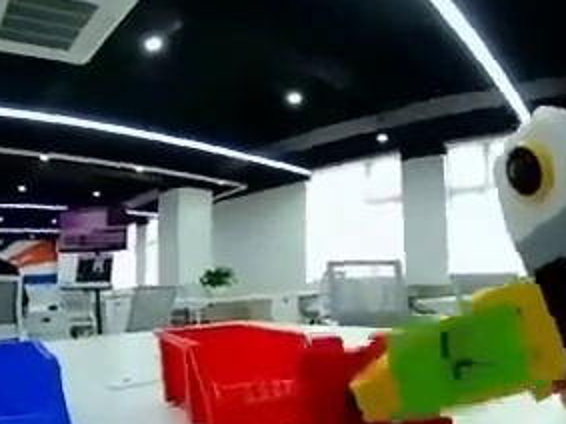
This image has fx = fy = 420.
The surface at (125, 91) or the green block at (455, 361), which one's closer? Of the green block at (455, 361) and the surface at (125, 91), the camera is closer to the green block at (455, 361).
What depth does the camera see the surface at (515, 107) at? The surface at (515, 107) lies at roughly 11.6 ft from the camera.
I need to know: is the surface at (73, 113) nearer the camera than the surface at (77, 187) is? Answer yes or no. yes
